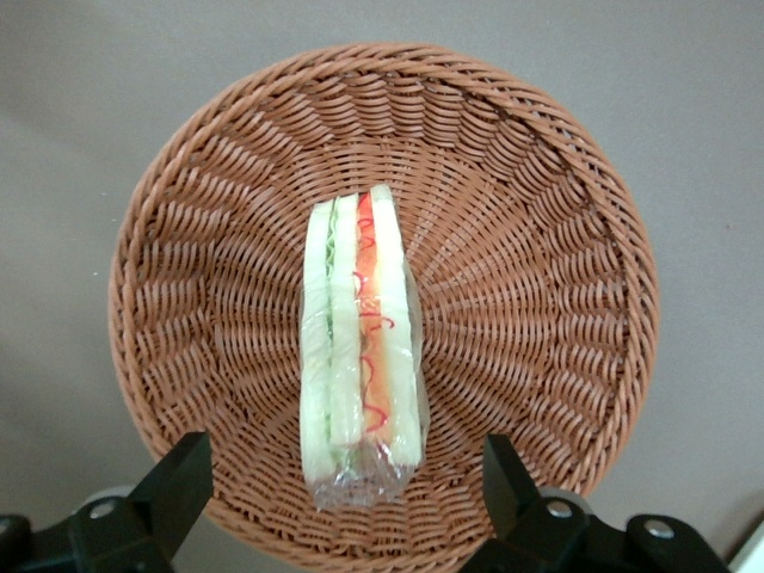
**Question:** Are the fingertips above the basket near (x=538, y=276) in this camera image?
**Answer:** no

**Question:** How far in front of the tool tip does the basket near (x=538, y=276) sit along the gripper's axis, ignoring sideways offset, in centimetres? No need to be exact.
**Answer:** 12 centimetres

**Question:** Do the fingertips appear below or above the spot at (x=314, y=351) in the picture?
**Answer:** below

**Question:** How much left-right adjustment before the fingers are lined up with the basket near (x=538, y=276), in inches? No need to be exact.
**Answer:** 4 inches right

